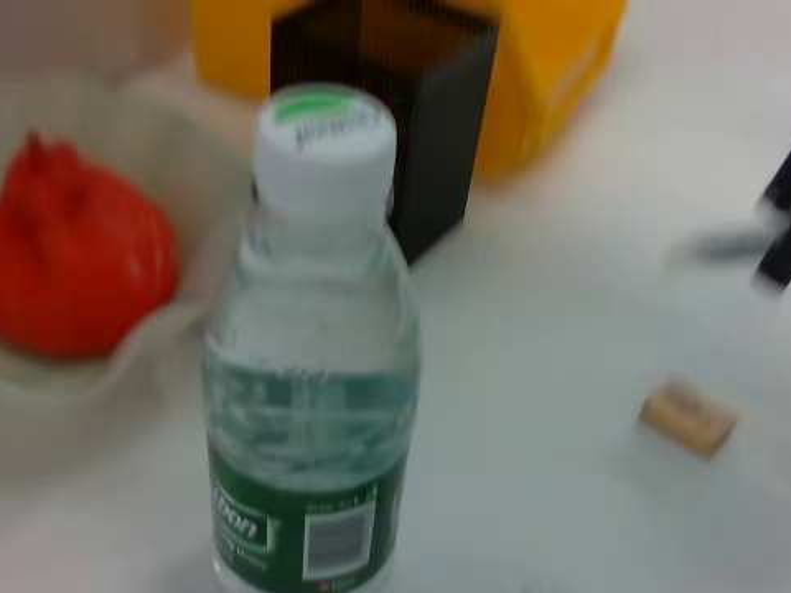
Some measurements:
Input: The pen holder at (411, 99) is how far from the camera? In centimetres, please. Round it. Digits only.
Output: 39
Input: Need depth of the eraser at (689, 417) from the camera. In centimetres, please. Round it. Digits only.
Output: 40
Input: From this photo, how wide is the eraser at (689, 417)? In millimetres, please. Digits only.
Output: 34
